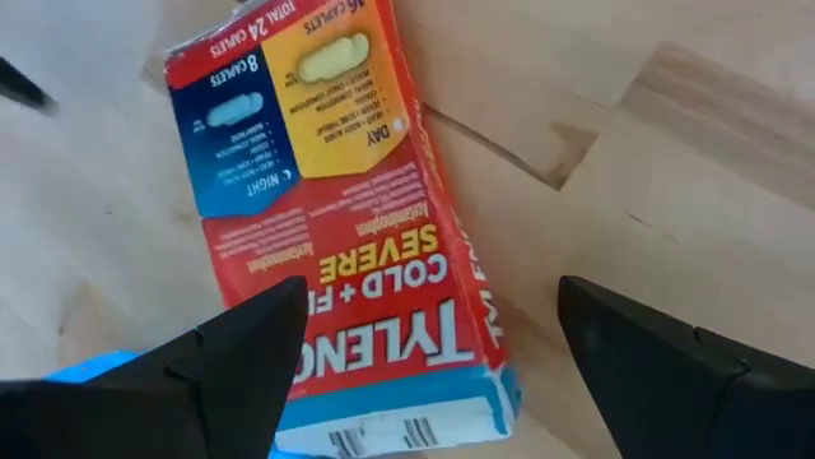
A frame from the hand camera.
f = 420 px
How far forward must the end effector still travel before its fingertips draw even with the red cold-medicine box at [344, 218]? 0.008 m more.
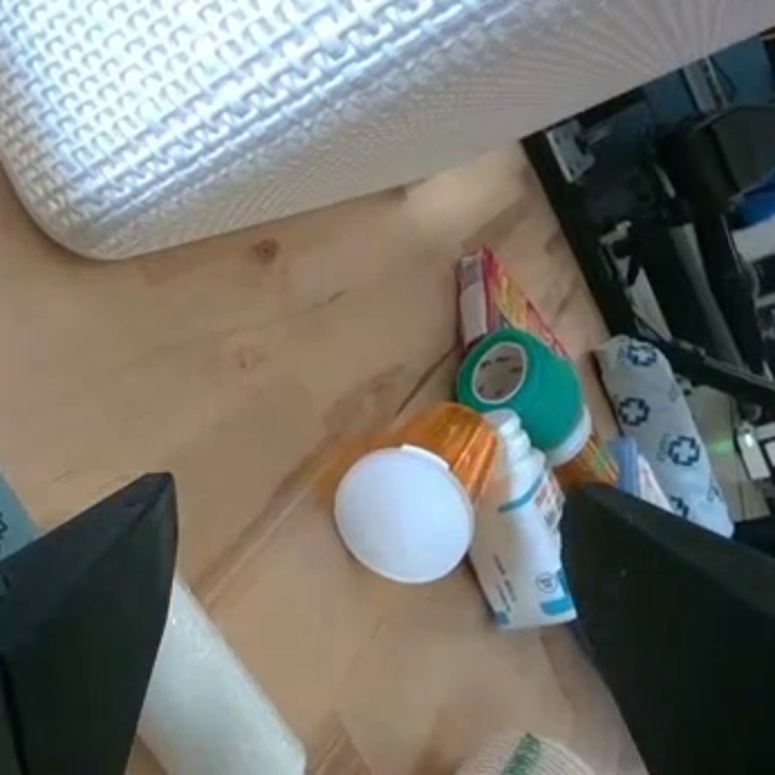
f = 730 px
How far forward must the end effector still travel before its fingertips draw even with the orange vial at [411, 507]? 0.079 m more.
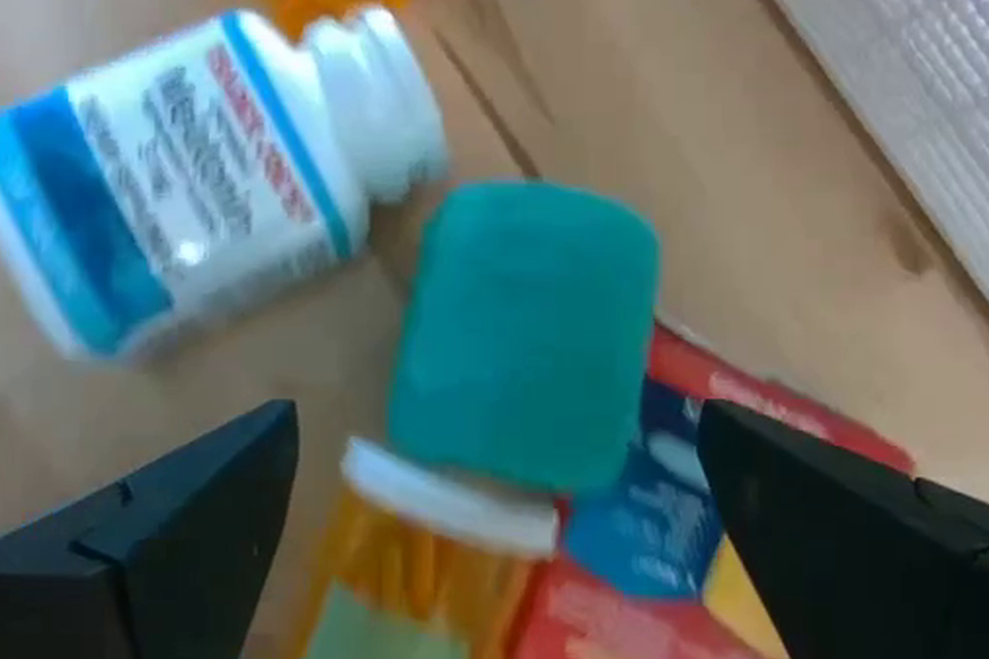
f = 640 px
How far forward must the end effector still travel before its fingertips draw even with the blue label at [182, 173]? 0.025 m more.
